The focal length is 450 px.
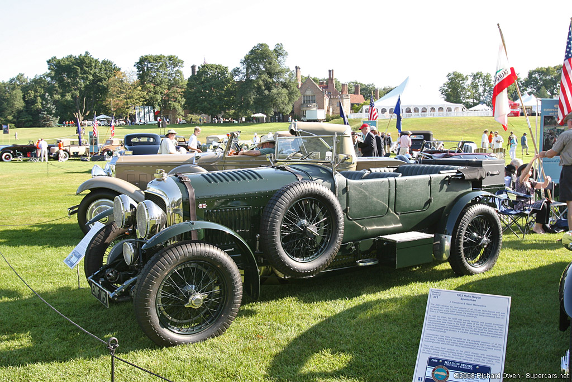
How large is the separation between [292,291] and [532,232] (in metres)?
5.02

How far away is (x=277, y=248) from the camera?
12.9ft

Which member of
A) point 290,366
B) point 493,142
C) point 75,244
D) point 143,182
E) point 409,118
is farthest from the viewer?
point 409,118

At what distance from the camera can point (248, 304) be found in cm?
453

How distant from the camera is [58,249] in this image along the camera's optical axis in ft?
22.5

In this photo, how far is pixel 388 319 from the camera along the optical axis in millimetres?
4090

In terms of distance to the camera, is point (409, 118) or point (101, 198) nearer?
point (101, 198)

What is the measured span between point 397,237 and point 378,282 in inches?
28.1

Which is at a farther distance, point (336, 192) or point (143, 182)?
point (143, 182)

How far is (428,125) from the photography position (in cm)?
5391

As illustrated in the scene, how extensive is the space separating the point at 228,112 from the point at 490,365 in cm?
7510

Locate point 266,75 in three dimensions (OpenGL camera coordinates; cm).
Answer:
(-293, 1757, -6812)

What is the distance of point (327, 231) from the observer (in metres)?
4.36

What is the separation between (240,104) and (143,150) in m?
54.0

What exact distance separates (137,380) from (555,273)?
4.77 m

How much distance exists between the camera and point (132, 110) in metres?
74.9

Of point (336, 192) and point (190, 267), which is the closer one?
point (190, 267)

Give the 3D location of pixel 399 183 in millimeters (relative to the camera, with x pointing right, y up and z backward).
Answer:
(1250, 80, -4953)

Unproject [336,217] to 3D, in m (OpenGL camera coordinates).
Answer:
(0.48, -0.25, -4.27)

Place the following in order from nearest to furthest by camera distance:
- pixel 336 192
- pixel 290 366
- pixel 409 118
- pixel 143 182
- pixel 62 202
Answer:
pixel 290 366, pixel 336 192, pixel 143 182, pixel 62 202, pixel 409 118

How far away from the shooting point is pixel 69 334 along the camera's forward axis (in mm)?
3881

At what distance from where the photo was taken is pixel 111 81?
238ft

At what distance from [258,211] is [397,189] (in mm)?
1643
